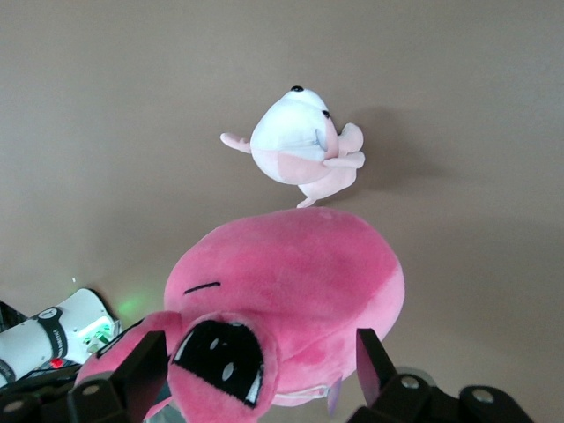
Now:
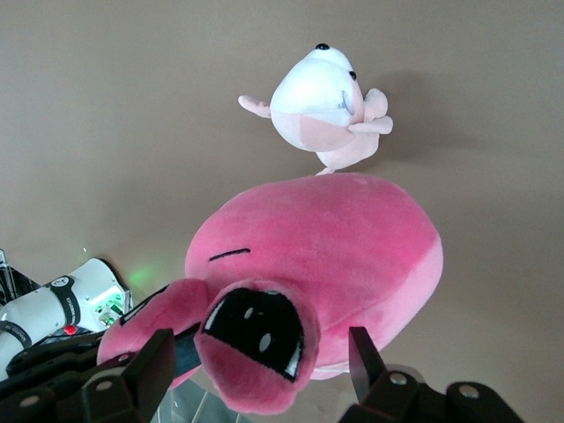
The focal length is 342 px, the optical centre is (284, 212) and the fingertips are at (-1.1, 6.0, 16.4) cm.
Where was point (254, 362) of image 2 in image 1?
[217, 390]
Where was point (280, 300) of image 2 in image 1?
[243, 331]
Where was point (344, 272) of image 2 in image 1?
[305, 303]
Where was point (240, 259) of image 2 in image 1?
[211, 292]
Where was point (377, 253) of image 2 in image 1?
[337, 284]
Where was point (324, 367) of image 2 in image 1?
[292, 394]
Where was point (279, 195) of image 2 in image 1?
[250, 230]
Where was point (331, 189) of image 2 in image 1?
[297, 225]
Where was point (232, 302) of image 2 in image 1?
[199, 334]
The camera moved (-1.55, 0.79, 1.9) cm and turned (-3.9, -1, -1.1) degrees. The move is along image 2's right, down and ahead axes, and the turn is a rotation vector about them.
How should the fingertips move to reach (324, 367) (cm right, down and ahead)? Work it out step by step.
In image 1: (292, 394)
Lens distortion: small
With the camera's turn undone = (292, 394) rotated by (3.9, 1, 1.1) degrees = (294, 365)
Shift in x = 294 - 324 = -30 px
Pixels from centre = 294 - 284 = 10 px
Depth = (focal length · move right - pixels from centre · move ahead) / shift = (342 · (-1.55) - 10 · 1.9) / (-30) = (-530.1 - 19) / (-30) = -549.1 / (-30) = 18.3 cm
Right of the camera = (x - centre x) · depth / focal length = (324 - 284) · 18.3 / 342 = 2.1 cm
Down from the camera = (y - centre y) · depth / focal length = (367 - 212) · 18.3 / 342 = 8.3 cm
Offset = (right, down, depth) - fingertips = (2.1, 8.3, 18.3) - (-1.1, 6.0, 16.4) = (3.2, 2.3, 1.9) cm
Between the fingers? no
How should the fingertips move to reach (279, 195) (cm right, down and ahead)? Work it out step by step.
In image 1: (250, 230)
Lens distortion: small
With the camera's turn undone = (250, 230) rotated by (3.9, 1, 1.1) degrees = (256, 206)
Shift in x = 256 - 279 = -23 px
Pixels from centre = 256 - 284 = -28 px
Depth = (focal length · move right - pixels from centre · move ahead) / shift = (342 · (-1.55) - (-28) · 1.9) / (-23) = (-530.1 - (-53.2)) / (-23) = -476.9 / (-23) = 20.7 cm
Right of the camera = (x - centre x) · depth / focal length = (279 - 284) · 20.7 / 342 = -0.3 cm
Down from the camera = (y - centre y) · depth / focal length = (195 - 212) · 20.7 / 342 = -1.0 cm
Offset = (right, down, depth) - fingertips = (-0.3, -1.0, 20.7) - (-1.1, 6.0, 16.4) = (0.8, -7.0, 4.3) cm
Between the fingers? no
